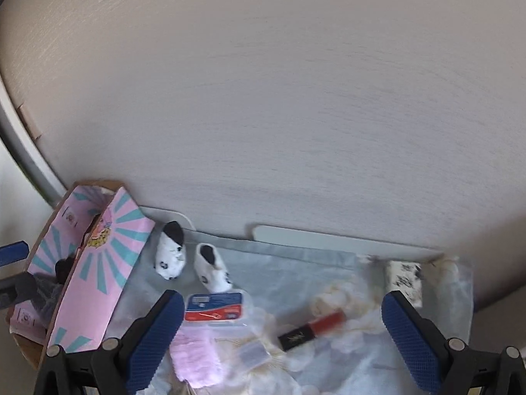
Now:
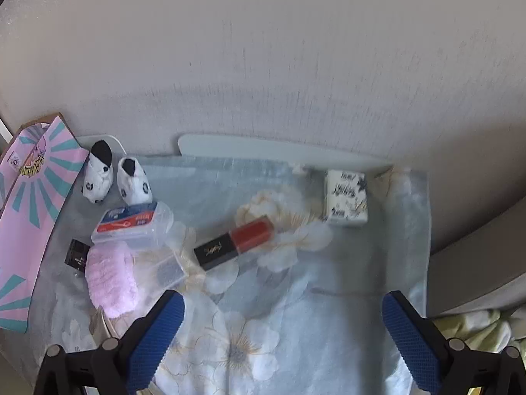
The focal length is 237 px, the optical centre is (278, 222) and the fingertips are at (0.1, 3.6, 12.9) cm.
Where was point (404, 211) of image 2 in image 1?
[452, 298]
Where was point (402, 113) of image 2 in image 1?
[457, 216]
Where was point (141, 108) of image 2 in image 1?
[217, 197]
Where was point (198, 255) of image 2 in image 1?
[282, 341]
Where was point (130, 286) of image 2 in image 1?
[216, 365]
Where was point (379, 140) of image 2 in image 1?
[435, 236]
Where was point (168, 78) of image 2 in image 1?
[250, 178]
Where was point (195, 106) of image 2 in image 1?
[273, 204]
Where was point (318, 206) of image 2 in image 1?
[381, 294]
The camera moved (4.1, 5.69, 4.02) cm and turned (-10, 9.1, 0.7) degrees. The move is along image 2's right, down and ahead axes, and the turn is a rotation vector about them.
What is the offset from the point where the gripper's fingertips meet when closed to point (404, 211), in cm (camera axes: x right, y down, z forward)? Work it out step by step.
In image 1: (452, 298)
Lens distortion: too large to triangulate
Estimated depth ≈ 21.2 cm
Right of the camera ≈ 12.5 cm
Down from the camera ≈ -1.1 cm
Offset = (right, down, depth) - fingertips = (12.5, -1.1, 21.2) - (0.1, 3.6, 12.9) = (12.4, -4.7, 8.3) cm
Would closing now pinch that exact spot? no
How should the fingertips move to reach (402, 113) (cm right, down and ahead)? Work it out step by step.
In image 1: (457, 216)
Lens distortion: too large to triangulate
Estimated depth ≈ 18.7 cm
Right of the camera ≈ 11.9 cm
Down from the camera ≈ -10.4 cm
Offset = (right, down, depth) - fingertips = (11.9, -10.4, 18.7) - (0.1, 3.6, 12.9) = (11.8, -14.0, 5.8) cm
Would closing now pinch that exact spot? no
